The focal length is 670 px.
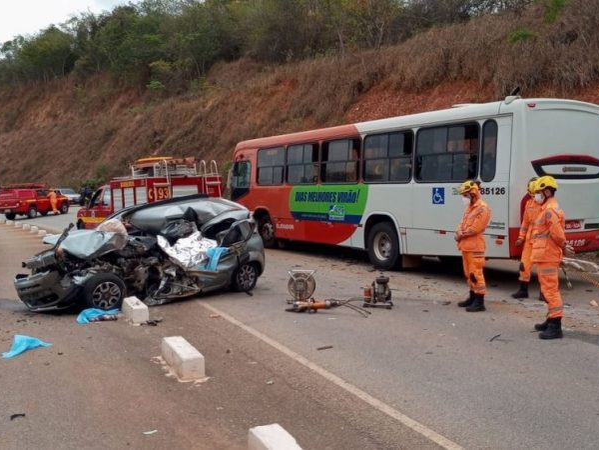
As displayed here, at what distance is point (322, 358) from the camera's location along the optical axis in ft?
21.6

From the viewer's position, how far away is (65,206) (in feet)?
126

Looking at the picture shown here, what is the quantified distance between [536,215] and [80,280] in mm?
5812

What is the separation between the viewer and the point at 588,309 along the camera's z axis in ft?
29.2

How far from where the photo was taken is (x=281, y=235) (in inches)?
642

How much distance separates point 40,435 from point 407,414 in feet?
8.76

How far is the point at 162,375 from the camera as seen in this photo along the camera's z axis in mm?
6149

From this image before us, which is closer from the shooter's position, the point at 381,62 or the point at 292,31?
the point at 381,62

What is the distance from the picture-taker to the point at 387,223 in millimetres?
12742

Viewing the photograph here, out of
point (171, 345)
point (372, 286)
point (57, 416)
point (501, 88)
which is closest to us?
point (57, 416)

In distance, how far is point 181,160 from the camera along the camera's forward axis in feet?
66.0

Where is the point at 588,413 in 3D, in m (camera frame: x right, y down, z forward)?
(2.13, 1.39, 4.94)

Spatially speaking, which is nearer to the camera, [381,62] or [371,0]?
[381,62]

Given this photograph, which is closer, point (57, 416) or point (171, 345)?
point (57, 416)

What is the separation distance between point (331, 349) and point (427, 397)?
5.67 feet

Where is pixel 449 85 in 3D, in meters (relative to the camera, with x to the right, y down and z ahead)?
(5.69, -5.27, 25.33)

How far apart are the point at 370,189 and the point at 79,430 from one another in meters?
9.03

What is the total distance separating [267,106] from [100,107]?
2812cm

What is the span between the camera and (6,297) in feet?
35.4

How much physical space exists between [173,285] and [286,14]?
121ft

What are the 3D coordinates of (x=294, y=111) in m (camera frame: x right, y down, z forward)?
(-0.28, -5.73, 33.78)

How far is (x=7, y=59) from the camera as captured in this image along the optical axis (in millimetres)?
75828

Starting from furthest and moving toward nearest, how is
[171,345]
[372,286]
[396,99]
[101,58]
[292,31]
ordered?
1. [101,58]
2. [292,31]
3. [396,99]
4. [372,286]
5. [171,345]
